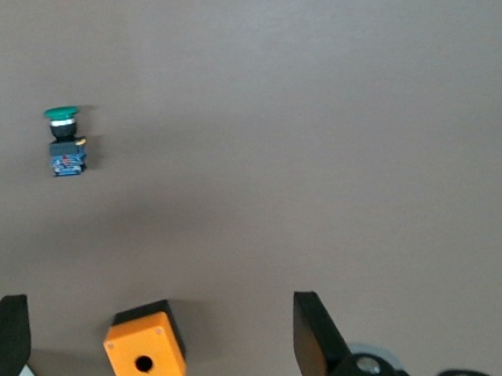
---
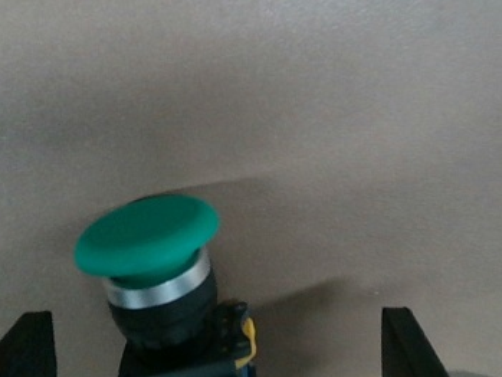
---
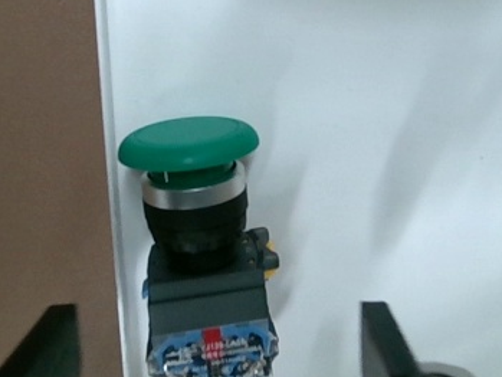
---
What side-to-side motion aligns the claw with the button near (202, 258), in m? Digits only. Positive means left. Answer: 0.007
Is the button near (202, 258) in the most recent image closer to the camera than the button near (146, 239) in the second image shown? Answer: no
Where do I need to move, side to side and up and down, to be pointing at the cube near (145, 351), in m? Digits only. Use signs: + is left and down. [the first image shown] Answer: [0.038, 0.226]
